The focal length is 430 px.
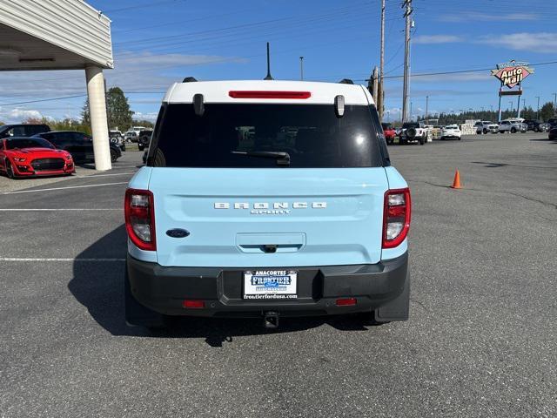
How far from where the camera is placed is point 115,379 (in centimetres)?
298

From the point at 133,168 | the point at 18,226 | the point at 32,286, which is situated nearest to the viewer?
the point at 32,286

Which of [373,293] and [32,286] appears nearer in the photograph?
[373,293]

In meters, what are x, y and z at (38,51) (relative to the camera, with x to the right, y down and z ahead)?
(-9.31, -6.10, 16.77)

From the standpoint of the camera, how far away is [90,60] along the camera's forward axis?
1812cm

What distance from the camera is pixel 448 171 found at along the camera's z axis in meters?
16.9

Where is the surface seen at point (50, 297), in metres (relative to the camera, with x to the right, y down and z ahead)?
(-2.39, 0.93, 4.52)

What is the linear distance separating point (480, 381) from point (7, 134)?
24842 mm

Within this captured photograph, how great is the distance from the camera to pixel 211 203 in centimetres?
278

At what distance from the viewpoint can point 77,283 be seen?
4.92 metres

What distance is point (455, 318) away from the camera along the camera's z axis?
3.92 metres

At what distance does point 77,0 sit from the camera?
16.6 meters

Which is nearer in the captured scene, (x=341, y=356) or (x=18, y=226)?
(x=341, y=356)

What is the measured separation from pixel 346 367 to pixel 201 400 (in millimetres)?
1049

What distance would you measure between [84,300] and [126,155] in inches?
1267

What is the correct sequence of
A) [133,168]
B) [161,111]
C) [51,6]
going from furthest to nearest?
1. [133,168]
2. [51,6]
3. [161,111]

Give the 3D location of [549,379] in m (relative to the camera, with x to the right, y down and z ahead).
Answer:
(1.85, 1.16, 2.94)

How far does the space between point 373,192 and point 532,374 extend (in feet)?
5.54

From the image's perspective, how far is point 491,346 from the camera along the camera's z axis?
3.40 metres

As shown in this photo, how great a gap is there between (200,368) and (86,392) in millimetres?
753

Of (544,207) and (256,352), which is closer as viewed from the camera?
(256,352)

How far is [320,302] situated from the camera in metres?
2.87

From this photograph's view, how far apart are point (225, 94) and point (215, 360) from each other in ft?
6.41
